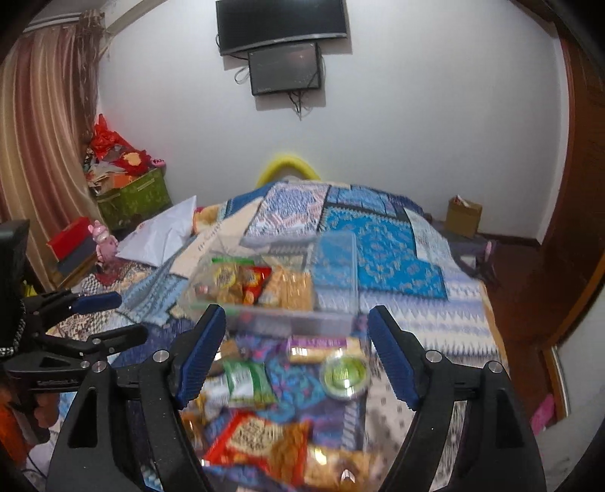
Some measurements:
the depth at the white pillow located at (162, 238) in millimeters? Number only. -> 872
Estimate the distance between the camera and the screen located at (286, 68). [millimeters] Number only. -> 974
Looking at this photo, would you say the green bin located at (132, 197) is nearer to the camera than the round green tub located at (344, 375)? Yes or no? -> No.
Estimate, in the real 3D scene, the distance from the round green tub located at (344, 375) to the surface at (326, 254). [millimeters] Number only. -> 252
Measure the purple bar located at (321, 346) to the screen located at (286, 68), straight line. [millimeters] Number only. -> 1303
